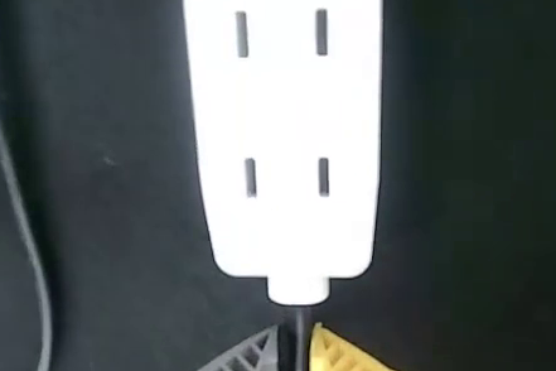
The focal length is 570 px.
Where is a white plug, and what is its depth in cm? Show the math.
Position in the image: (285, 39)
Edges: (196, 135), (378, 135)
Size in the image = 378 - 196 = 182 px
Physical size ≈ 2.9 cm
Depth = focal length × physical size / size in the image = 570 × 2.9 / 182 = 9.1 cm
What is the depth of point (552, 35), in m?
0.100
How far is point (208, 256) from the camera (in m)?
0.120
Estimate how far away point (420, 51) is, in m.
0.101
